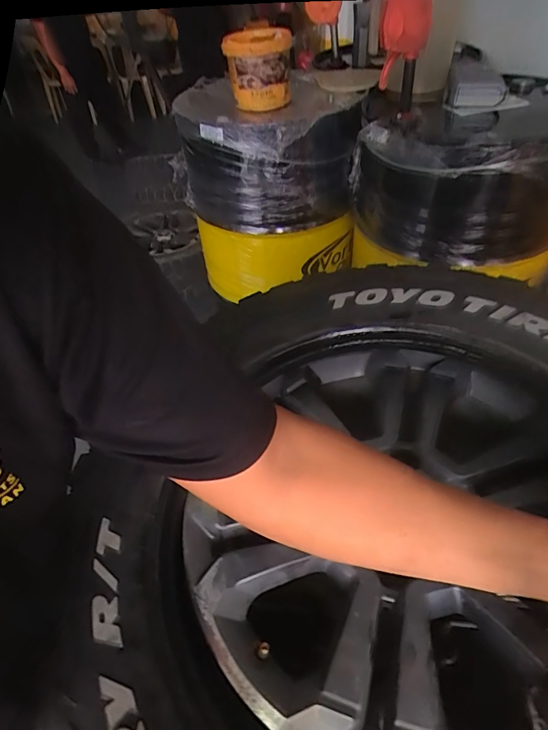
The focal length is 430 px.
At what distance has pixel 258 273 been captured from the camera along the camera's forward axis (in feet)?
4.787

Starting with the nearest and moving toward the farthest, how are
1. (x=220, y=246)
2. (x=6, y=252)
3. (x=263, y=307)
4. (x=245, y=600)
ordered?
(x=6, y=252) < (x=245, y=600) < (x=263, y=307) < (x=220, y=246)

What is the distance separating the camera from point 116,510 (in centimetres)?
45.6

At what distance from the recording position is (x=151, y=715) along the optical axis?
34.8 cm

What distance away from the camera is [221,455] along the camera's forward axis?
0.265 m

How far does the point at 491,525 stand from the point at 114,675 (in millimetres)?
336

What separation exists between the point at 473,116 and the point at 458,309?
0.722 metres

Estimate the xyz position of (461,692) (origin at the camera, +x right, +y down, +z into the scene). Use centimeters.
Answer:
(24.1, 42.1, 54.9)

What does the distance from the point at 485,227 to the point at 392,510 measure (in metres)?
0.870

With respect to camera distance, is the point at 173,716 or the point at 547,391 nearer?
the point at 173,716

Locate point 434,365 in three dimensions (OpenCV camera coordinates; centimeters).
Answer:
(22.9, 0.0, 60.8)

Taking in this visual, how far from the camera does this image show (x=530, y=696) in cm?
30.4

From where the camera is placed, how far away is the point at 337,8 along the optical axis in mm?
1305

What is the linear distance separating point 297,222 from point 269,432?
3.763 feet

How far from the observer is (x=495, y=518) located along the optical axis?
330 millimetres

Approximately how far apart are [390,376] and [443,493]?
0.301 meters

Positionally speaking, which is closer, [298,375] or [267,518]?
[267,518]

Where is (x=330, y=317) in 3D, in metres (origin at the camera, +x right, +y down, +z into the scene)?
(0.079, -0.066, 0.596)

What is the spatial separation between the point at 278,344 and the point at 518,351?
0.977 ft

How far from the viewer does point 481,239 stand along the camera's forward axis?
3.302ft

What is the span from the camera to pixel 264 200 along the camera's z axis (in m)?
1.272

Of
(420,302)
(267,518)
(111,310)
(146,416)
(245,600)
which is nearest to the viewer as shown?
(111,310)

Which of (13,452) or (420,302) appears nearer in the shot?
(13,452)
